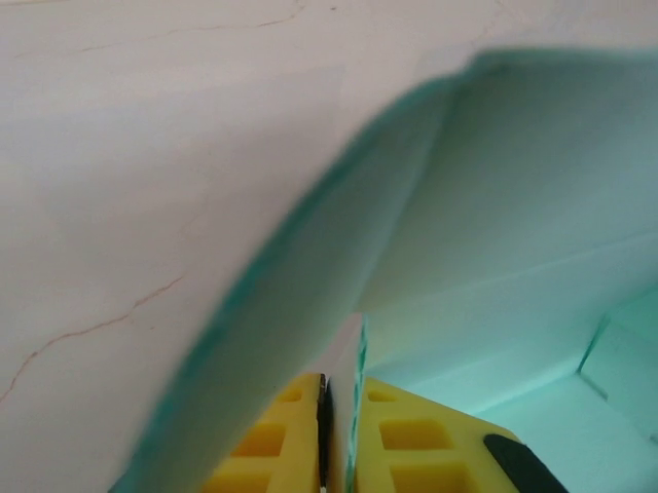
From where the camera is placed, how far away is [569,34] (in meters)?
0.409

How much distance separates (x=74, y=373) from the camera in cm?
17.1

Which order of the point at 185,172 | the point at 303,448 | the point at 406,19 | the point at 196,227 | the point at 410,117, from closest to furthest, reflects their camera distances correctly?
the point at 303,448 → the point at 196,227 → the point at 185,172 → the point at 410,117 → the point at 406,19

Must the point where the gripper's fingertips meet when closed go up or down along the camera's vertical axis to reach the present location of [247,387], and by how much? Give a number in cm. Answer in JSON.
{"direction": "down", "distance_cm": 2.8}

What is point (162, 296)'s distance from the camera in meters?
0.195

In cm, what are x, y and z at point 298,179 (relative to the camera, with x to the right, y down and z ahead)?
(-1.9, -4.1, 24.9)

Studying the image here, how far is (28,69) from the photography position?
0.271 m

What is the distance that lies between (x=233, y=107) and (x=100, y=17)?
14.7 centimetres

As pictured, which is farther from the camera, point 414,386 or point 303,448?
point 414,386

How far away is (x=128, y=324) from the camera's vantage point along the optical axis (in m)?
0.185

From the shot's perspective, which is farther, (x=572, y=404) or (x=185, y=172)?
(x=185, y=172)

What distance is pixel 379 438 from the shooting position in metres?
0.064

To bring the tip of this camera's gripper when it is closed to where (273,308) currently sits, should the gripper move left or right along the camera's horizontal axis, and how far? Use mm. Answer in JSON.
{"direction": "left", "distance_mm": 29}

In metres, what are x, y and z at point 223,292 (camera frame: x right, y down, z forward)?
(-0.053, 0.023, 0.201)

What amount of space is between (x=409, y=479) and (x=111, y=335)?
0.548ft

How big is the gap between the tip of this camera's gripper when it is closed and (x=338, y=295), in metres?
0.117

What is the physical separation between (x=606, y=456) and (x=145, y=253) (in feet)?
0.776

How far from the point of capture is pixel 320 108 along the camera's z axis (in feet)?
0.950

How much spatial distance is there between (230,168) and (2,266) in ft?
0.409

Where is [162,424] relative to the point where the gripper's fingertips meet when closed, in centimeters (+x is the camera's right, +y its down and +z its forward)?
(-7.0, 3.9, 7.1)

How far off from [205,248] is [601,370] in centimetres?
21.4

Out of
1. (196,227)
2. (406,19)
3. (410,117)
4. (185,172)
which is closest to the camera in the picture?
(196,227)

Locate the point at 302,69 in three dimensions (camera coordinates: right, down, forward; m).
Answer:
(-0.021, -0.137, 0.313)

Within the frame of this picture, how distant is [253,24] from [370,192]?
0.657ft

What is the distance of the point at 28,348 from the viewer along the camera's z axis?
17.4 centimetres

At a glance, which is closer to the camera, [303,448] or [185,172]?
[303,448]

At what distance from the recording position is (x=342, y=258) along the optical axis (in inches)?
8.74
